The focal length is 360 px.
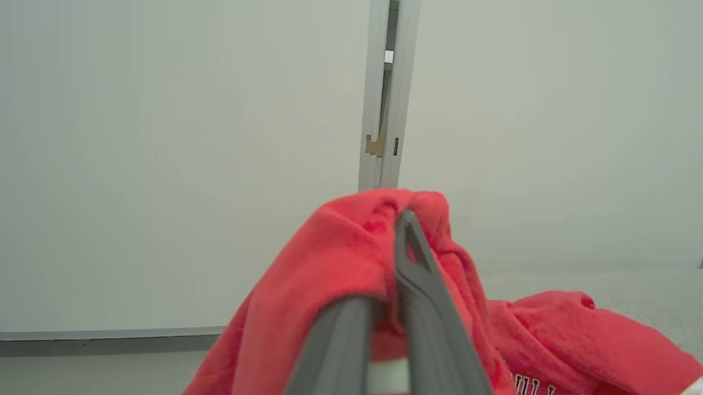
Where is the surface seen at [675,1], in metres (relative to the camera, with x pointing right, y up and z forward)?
(0.665, 0.405, 0.650)

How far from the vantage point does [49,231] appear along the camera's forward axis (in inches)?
26.70

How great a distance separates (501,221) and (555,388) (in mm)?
574

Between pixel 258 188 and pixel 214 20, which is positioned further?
pixel 258 188

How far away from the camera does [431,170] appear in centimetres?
73.3

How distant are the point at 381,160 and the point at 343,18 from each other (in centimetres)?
27.2

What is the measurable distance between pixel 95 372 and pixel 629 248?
1250 mm

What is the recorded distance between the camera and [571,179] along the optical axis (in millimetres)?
774

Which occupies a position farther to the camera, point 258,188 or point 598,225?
point 598,225

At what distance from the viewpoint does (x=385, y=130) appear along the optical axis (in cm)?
70.0

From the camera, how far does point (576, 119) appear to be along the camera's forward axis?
72.3 cm

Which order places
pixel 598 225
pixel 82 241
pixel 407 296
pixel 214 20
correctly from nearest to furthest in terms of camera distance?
pixel 407 296 < pixel 214 20 < pixel 82 241 < pixel 598 225

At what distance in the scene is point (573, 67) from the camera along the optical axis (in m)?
0.68

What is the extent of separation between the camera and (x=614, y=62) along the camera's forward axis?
686 mm

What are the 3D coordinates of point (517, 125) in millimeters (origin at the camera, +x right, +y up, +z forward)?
(347, 151, 715)

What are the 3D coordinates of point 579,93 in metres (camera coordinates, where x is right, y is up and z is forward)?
(0.477, 0.219, 0.703)

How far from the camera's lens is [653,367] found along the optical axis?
21.4 centimetres

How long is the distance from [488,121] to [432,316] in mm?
715

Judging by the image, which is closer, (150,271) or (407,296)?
(407,296)

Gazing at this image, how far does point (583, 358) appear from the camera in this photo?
23.7 centimetres

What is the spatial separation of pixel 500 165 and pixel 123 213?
75.3 cm

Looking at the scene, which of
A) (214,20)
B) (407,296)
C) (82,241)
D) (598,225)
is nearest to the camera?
(407,296)

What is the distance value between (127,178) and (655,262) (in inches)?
49.57
